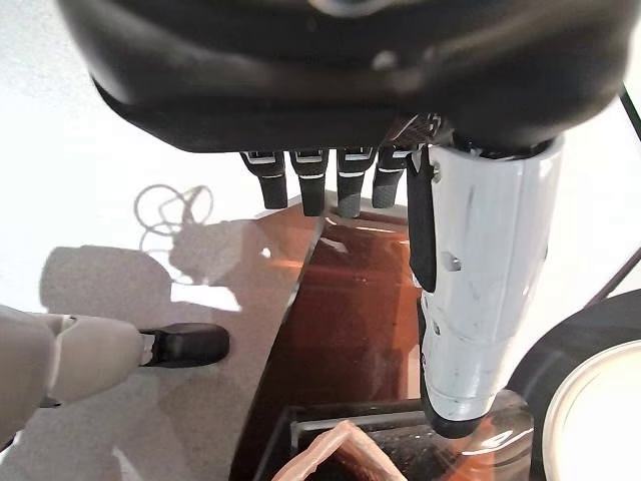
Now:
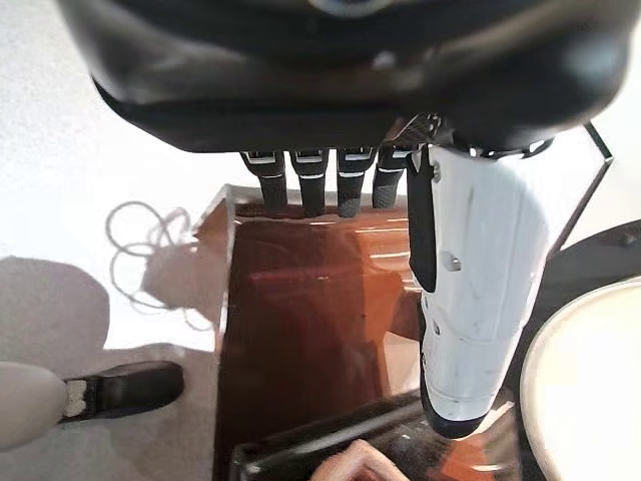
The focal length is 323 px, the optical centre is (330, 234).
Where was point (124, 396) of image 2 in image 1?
[181, 351]
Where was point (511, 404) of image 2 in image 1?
[530, 430]
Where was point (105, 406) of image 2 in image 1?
[166, 357]
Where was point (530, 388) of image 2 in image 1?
[552, 419]
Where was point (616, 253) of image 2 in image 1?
out of view
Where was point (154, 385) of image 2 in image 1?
[206, 345]
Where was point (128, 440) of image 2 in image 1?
[175, 388]
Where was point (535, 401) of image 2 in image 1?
[554, 432]
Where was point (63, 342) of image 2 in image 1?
[136, 293]
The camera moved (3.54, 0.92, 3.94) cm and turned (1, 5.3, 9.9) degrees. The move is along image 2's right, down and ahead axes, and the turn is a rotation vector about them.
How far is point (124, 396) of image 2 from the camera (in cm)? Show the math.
Match in image 1: (181, 351)
Lens distortion: small
With the camera's turn undone = (181, 351) rotated by (-1, -5.3, -9.9) degrees = (167, 391)
Parallax in x = 167 - 124 = 43 px
Pixels from centre = 167 - 330 = -163 px
Depth = (focal length * move right - pixels from centre * move ahead) / parallax = (323 * 3.54 - (-163) * 3.94) / 43 = (1143.42 - (-642.22)) / 43 = 1785.64 / 43 = 41.5 cm
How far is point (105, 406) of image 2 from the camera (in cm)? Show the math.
Match in image 1: (166, 357)
Lens distortion: small
With the camera's turn undone = (166, 357) rotated by (-1, -5.3, -9.9) degrees = (151, 401)
Parallax in x = 151 - 105 = 46 px
Pixels from centre = 151 - 330 = -179 px
Depth = (focal length * move right - pixels from centre * move ahead) / parallax = (323 * 3.54 - (-179) * 3.94) / 46 = (1143.42 - (-705.26)) / 46 = 1848.68 / 46 = 40.2 cm
